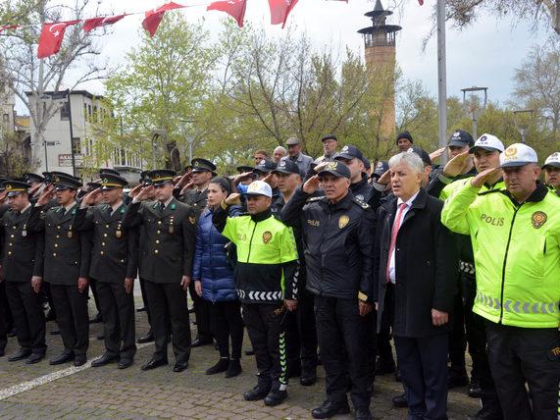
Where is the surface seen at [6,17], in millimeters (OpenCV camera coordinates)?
(-9070, -6388, 18491)

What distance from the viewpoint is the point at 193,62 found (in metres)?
31.5

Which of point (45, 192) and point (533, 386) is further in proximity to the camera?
point (45, 192)

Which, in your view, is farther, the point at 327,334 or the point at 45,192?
the point at 45,192

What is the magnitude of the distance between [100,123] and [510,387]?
32742mm

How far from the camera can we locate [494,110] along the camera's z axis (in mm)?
36505

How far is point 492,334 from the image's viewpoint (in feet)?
12.7

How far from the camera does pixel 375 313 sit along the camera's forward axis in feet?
17.1

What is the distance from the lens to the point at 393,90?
26610mm

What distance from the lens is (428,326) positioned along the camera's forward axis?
4.25 meters

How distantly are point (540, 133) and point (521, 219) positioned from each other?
35509mm

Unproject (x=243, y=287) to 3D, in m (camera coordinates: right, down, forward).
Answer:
(-0.35, 0.75, 5.45)

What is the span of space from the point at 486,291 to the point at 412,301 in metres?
0.60

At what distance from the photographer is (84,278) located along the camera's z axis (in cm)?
677

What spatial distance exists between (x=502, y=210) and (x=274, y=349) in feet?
8.43

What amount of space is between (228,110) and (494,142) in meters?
20.7

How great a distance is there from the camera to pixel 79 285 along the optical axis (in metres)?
6.78

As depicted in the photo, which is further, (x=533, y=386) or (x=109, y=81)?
(x=109, y=81)

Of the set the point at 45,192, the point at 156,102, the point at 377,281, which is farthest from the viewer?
the point at 156,102

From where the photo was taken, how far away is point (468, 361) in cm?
633

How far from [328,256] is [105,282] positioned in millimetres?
3173

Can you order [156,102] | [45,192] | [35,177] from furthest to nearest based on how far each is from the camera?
1. [156,102]
2. [35,177]
3. [45,192]

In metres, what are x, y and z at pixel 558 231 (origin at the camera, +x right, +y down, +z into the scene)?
(1.76, 0.13, 3.58)
